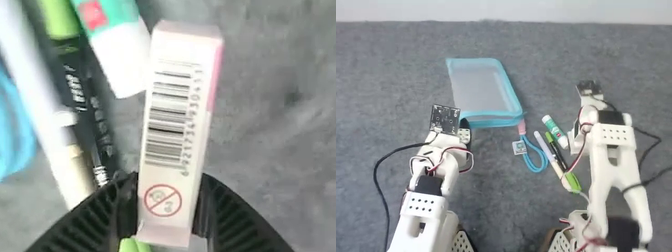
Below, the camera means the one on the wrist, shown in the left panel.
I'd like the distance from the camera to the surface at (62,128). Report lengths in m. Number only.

0.162

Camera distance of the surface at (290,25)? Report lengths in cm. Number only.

15.0

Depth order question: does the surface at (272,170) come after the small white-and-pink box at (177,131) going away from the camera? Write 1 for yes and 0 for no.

1

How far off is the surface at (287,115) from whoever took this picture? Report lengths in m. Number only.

0.163

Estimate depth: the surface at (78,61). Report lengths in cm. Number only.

15.3

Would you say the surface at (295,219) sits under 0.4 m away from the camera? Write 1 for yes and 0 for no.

1

